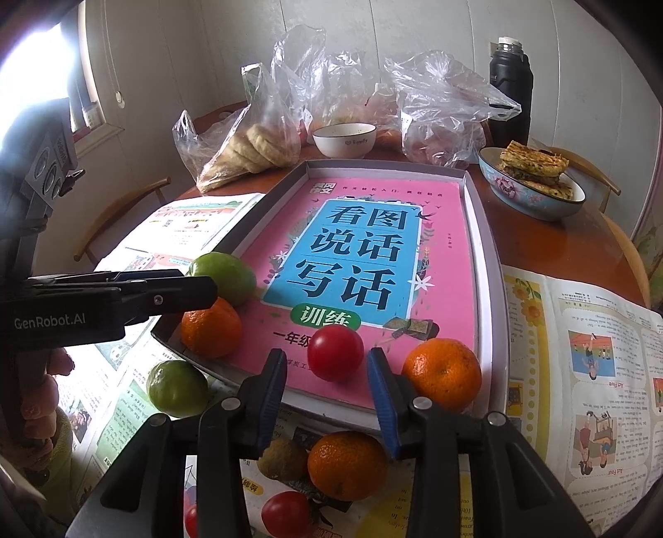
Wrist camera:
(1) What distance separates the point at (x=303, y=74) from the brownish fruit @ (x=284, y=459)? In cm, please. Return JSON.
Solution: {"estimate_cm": 55}
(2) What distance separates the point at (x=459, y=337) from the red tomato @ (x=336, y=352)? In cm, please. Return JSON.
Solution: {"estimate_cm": 9}
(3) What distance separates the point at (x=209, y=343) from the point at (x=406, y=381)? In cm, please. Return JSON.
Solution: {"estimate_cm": 12}
